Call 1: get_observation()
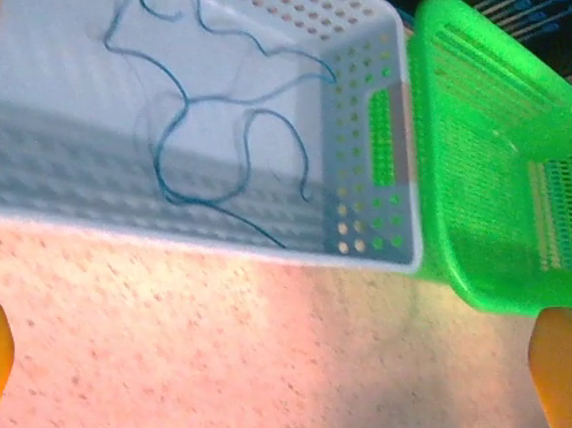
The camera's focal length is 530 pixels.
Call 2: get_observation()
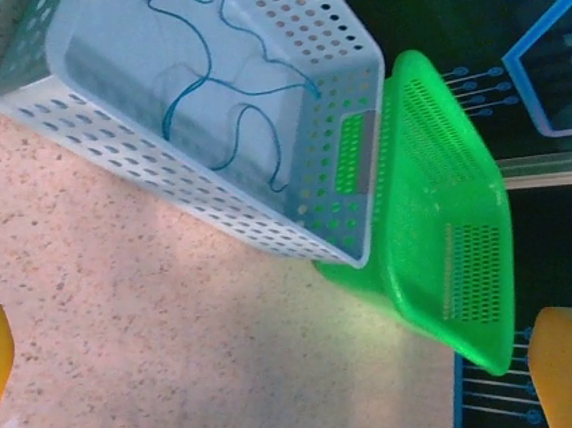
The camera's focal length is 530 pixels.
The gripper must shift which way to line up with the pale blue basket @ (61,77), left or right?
left
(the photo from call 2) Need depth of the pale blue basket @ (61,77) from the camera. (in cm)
21.8
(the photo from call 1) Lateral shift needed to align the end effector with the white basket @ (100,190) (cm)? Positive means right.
-9.9
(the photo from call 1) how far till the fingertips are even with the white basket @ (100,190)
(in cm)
19.2
